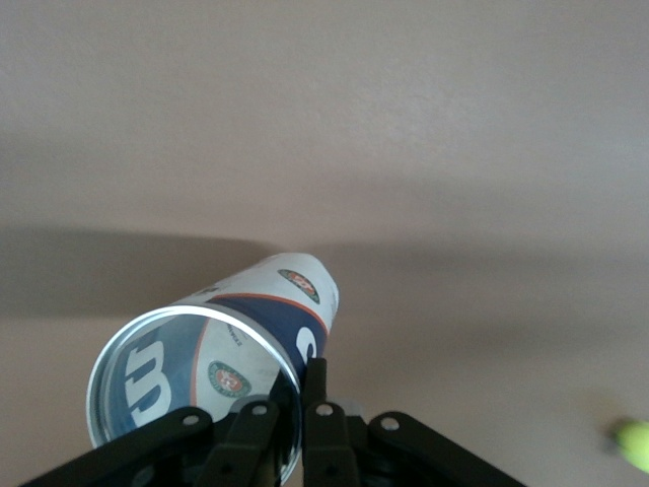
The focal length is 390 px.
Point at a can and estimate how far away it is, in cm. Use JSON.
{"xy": [215, 350], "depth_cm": 22.7}
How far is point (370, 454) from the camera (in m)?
0.108
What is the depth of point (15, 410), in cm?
34.8
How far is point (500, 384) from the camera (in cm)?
50.1
